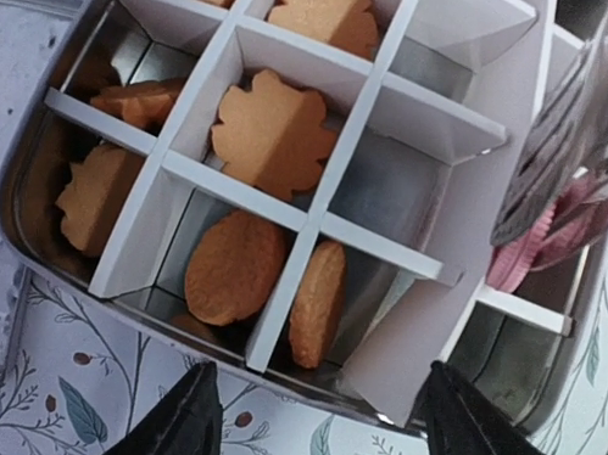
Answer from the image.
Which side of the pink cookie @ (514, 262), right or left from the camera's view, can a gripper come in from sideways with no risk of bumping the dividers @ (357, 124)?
Right
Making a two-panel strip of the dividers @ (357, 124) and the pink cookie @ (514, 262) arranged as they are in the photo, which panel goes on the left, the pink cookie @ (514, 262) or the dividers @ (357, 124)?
The dividers
